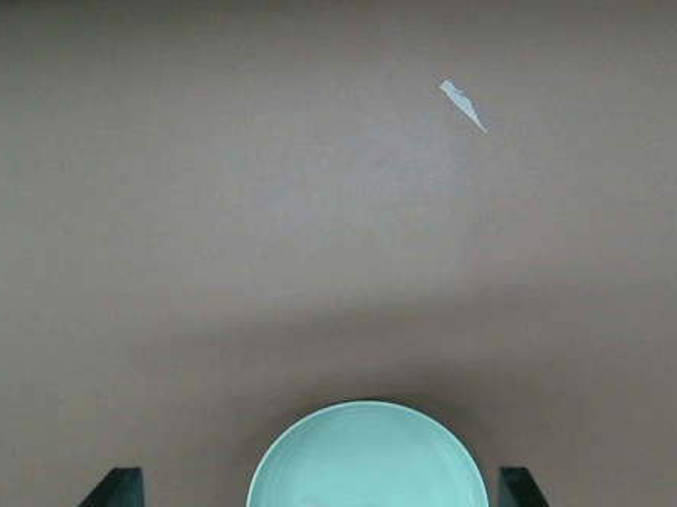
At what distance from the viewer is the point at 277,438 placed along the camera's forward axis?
51.3cm

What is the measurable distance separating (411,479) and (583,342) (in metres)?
0.185

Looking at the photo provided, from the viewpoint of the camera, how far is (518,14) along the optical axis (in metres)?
0.489

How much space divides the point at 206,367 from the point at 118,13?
30.9 centimetres

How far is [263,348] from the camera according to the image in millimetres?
511

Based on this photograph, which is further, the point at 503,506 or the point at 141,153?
the point at 141,153

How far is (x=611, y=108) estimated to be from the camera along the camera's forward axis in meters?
0.487

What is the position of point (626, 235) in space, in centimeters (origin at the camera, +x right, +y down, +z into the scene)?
(24.1, -1.5, 49.0)

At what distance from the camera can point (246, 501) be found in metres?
0.485

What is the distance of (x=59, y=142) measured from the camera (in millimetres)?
516

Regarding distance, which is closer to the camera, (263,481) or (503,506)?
(503,506)

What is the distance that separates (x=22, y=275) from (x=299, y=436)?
274mm

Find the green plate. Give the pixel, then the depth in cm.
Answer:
(364, 456), 50.4 cm

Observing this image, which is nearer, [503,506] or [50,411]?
[503,506]

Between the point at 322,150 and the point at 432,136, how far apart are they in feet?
0.303

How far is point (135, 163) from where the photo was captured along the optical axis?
51.3cm

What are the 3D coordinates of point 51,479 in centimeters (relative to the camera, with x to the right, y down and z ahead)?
(-24.9, 19.7, 52.6)

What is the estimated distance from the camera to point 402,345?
0.504 metres
